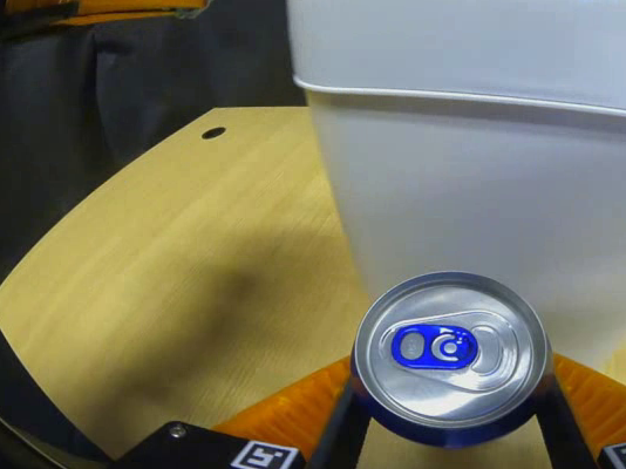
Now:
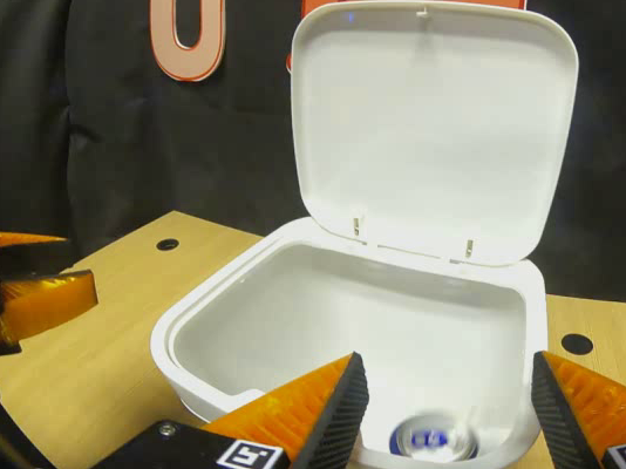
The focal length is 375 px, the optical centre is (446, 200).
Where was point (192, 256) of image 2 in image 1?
[242, 136]
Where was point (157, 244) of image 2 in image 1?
[203, 134]
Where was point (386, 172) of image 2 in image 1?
out of view
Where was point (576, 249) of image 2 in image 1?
out of view
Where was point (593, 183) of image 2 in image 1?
out of view
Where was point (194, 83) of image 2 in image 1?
out of view
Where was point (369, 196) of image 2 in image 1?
out of view
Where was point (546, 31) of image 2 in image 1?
out of view
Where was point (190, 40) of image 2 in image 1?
out of view
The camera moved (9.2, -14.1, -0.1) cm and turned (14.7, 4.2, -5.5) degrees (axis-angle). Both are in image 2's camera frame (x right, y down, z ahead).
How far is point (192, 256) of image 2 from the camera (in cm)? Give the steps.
Match in image 1: (242, 136)
Lens distortion: too large to triangulate
Depth by eye ~ 62.5 cm
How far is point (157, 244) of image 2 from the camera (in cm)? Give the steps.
Match in image 1: (203, 134)
Lens distortion: too large to triangulate
Depth by eye ~ 63.1 cm
